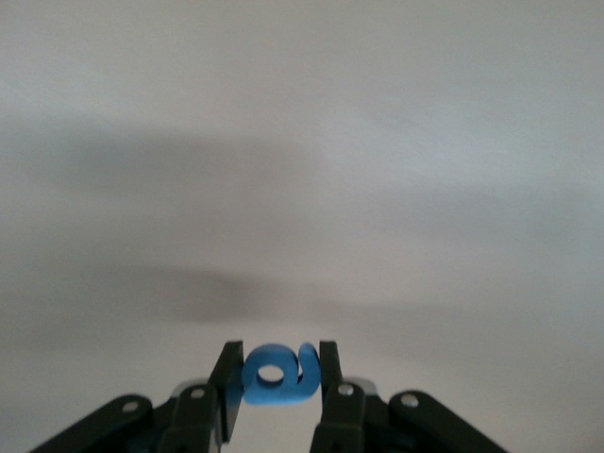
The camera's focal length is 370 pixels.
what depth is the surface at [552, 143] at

218 mm

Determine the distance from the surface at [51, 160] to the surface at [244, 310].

142 mm

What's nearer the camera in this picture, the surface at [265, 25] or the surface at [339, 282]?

the surface at [265, 25]

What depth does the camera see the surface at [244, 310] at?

230 mm

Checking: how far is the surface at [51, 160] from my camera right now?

207 mm

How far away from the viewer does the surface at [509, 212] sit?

226 mm

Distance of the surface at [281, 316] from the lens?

232 mm

